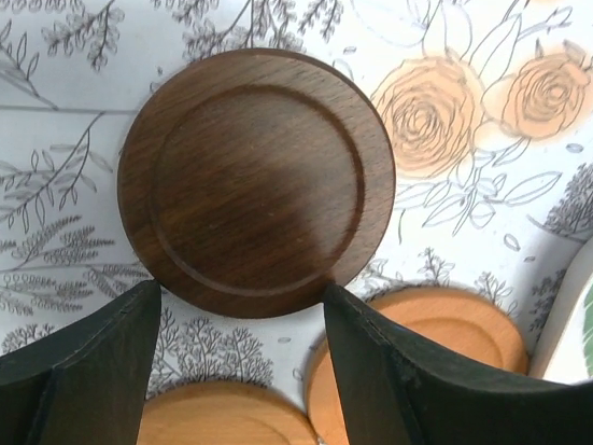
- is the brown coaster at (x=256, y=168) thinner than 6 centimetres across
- no
